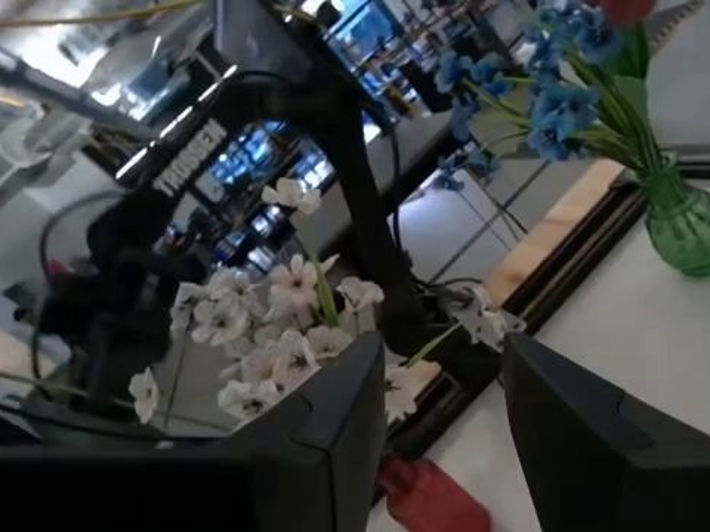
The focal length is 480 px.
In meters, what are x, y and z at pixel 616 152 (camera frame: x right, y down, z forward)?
(0.231, -0.100, 0.406)

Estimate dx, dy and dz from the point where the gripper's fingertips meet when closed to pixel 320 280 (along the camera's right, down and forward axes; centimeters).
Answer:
(-4.5, -0.9, 24.1)

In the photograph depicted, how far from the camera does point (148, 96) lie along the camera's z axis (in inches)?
180.82

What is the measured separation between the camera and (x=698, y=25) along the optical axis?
2.676 meters

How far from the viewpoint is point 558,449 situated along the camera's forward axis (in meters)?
0.074

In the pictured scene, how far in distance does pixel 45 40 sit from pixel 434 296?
4.117 metres

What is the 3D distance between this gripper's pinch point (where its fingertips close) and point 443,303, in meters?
0.501

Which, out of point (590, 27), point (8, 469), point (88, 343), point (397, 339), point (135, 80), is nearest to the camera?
point (8, 469)

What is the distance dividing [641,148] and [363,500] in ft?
1.414

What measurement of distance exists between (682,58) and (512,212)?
1.310 meters

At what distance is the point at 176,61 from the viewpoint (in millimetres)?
4597

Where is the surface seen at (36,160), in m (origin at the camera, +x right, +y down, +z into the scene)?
(-2.762, -0.922, 4.466)

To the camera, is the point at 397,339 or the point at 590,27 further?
the point at 397,339

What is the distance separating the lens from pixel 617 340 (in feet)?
1.587

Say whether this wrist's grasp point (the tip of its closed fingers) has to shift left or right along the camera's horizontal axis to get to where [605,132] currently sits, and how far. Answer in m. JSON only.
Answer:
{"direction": "right", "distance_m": 0.180}

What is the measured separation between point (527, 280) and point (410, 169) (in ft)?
1.509

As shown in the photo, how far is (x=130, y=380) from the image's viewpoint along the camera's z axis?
439 mm

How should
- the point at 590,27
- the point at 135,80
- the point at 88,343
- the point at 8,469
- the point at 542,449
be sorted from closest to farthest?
1. the point at 8,469
2. the point at 542,449
3. the point at 590,27
4. the point at 88,343
5. the point at 135,80

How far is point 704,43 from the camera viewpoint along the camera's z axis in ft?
8.149

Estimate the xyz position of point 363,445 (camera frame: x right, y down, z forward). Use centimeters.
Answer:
(0.1, 2.9, 7.7)

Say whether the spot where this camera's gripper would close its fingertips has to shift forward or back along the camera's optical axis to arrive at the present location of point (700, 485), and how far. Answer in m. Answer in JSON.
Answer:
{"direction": "back", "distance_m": 0.064}

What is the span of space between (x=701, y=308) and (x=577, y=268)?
17.1cm

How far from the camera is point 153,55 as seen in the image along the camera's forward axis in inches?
177.87

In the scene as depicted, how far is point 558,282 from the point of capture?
1.971 feet

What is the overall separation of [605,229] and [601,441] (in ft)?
2.062

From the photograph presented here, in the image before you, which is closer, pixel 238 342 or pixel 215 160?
pixel 238 342

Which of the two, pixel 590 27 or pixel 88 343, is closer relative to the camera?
pixel 590 27
